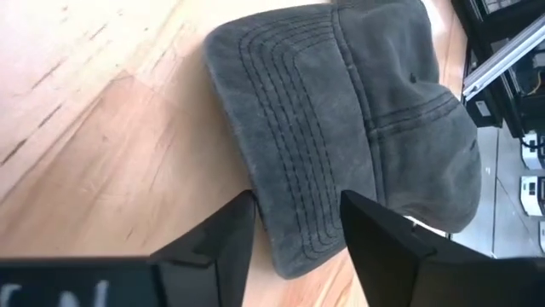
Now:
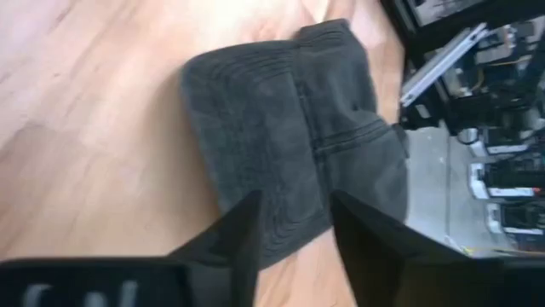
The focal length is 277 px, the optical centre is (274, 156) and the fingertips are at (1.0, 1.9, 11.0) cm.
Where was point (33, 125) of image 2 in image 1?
[126, 75]
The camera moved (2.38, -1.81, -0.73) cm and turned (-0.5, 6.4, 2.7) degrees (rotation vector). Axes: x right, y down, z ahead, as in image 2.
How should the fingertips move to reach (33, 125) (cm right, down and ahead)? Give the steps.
Match in image 1: (126, 75)
Lens distortion: small
With the camera's turn undone = (126, 75) rotated by (0.5, -6.4, -2.7) degrees = (79, 75)
Shift in y = 75 − 125 = -50 px
Pixels from centre = 75 − 156 = -81 px
Depth = (focal length × move down − pixels from centre × move ahead) ÷ shift = (277 × (-1.81) − (-81) × (-0.73)) ÷ (-50) = (-501.37 − 59.13) ÷ (-50) = -560.5 ÷ (-50) = 11.2 cm
Right of the camera ≈ -9.9 cm
Down from the camera ≈ -1.3 cm
From the fingertips = (right, down, depth) − fingertips = (-9.9, -1.3, 11.2) − (1.0, 1.9, 11.0) = (-10.9, -3.2, 0.2) cm
Between the fingers? no
